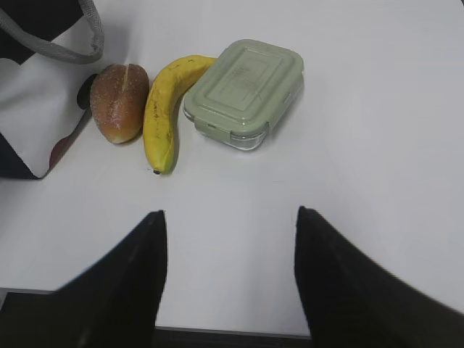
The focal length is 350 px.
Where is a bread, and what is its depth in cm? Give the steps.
Position in the image: (119, 101)
Edges: (119, 64), (119, 143)
Size in pixels = 143 - 64 = 79 px
Physical size ~ 9.7 cm
Distance from the camera = focal length * physical size / size in pixels = 350 * 9.7 / 79 = 43.0 cm
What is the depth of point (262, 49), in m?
0.430
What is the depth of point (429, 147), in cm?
39.9
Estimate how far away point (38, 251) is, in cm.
37.1
